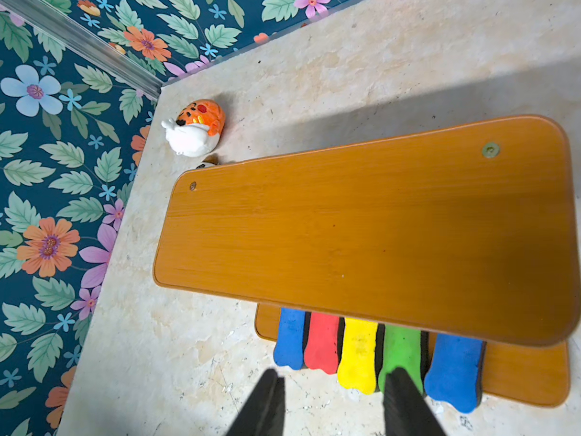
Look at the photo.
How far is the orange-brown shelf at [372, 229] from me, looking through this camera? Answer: approximately 17.2 cm
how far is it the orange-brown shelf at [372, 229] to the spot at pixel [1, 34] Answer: approximately 79.4 cm
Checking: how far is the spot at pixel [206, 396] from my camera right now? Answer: approximately 41.7 cm
